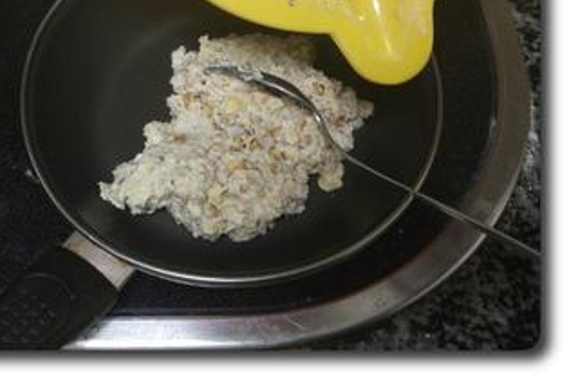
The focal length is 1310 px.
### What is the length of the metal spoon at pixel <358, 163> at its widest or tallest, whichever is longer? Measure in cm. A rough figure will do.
18 cm

